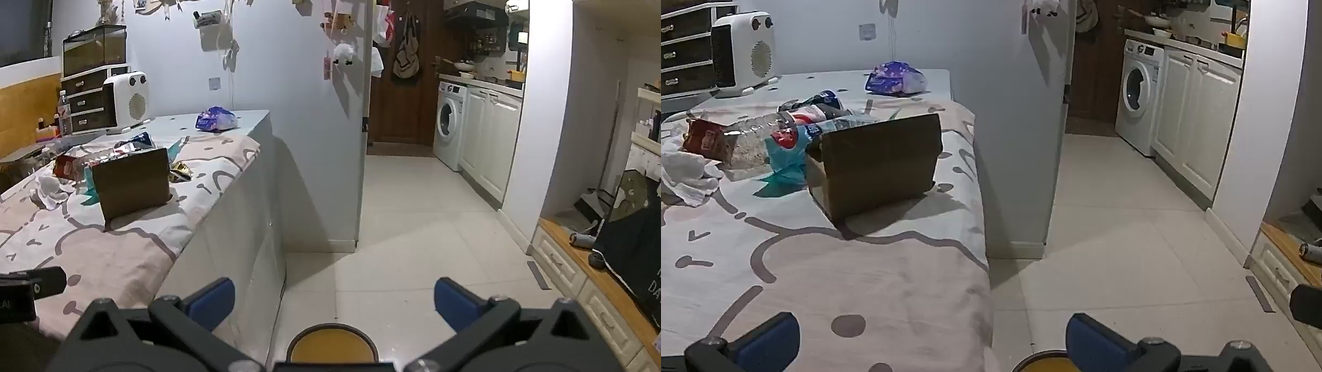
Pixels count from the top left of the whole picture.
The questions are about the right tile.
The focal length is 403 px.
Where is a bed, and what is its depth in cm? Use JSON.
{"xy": [826, 293], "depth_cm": 30.3}
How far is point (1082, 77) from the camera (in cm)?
320.8
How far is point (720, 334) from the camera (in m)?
0.256
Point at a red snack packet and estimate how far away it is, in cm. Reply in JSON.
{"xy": [706, 142], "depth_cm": 50.2}
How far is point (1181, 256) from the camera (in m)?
1.617
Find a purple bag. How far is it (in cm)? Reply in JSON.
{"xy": [894, 78], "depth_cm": 89.2}
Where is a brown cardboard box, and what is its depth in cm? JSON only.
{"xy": [872, 164], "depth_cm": 39.4}
